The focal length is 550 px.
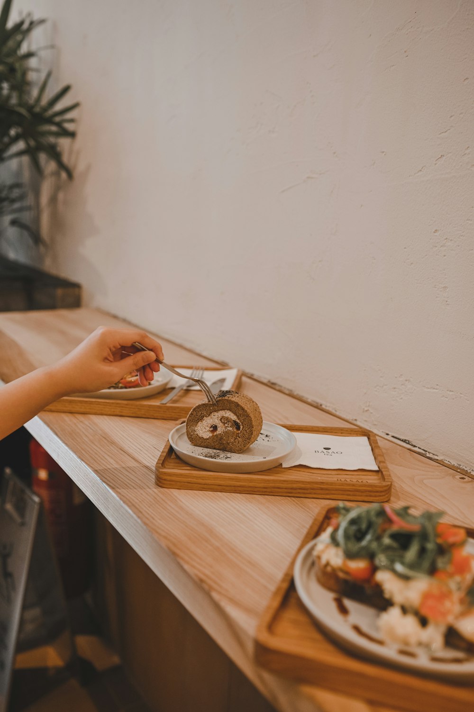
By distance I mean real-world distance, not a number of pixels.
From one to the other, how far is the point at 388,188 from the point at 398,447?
1.81 feet

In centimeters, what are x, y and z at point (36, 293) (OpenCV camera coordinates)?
(-90, -28, 246)

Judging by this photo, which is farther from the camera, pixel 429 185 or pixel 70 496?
pixel 70 496

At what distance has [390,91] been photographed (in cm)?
112

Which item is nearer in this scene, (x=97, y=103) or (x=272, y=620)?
(x=272, y=620)

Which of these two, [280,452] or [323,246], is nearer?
[280,452]

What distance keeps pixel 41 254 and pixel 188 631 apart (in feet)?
7.53

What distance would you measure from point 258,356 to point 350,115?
68 cm

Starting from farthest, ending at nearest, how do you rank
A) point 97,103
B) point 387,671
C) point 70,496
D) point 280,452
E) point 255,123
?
point 97,103 → point 70,496 → point 255,123 → point 280,452 → point 387,671

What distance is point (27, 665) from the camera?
5.54 ft

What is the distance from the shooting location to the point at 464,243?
1.02m

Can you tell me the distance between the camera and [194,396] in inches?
52.4

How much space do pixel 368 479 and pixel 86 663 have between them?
4.22 ft

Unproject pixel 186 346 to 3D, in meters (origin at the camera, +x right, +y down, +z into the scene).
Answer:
(-0.17, -0.03, 1.89)

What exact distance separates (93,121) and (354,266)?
5.32 ft

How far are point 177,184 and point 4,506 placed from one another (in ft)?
3.84

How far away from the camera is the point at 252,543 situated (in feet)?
2.50

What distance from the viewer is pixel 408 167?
1.11m

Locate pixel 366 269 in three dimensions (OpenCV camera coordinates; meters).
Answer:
(0.29, -0.20, 1.23)

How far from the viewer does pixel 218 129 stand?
1.64 meters

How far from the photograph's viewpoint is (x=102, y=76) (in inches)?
88.0

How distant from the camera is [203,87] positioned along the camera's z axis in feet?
5.50

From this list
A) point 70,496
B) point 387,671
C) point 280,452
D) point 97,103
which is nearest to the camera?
point 387,671
